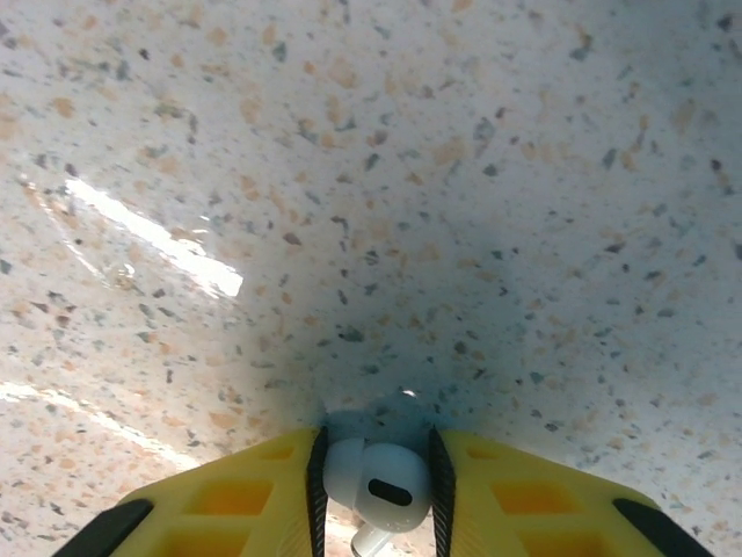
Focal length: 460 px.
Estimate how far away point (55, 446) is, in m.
0.094
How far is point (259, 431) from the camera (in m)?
0.092
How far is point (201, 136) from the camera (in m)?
0.071
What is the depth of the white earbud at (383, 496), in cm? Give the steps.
Physical size ≈ 1.8 cm
Endpoints: (358, 439), (400, 532)
Apparent size = sqrt((400 - 358)^2 + (532 - 439)^2) = 102 px
Depth = focal length * physical size / apparent size = 460 * 1.8 / 102 = 8.1 cm
